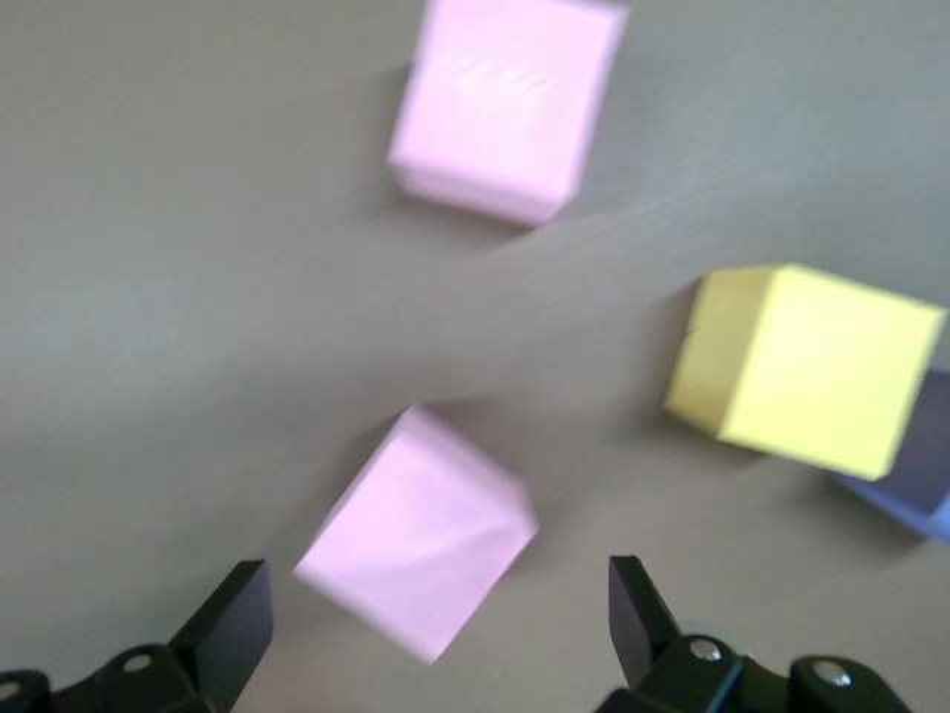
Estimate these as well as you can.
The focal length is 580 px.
the yellow block at [800, 372] fingertip range: 5in
the pink block at [414, 551] camera depth: 8in
L/R of the pink block at [414, 551] w.r.t. gripper: left
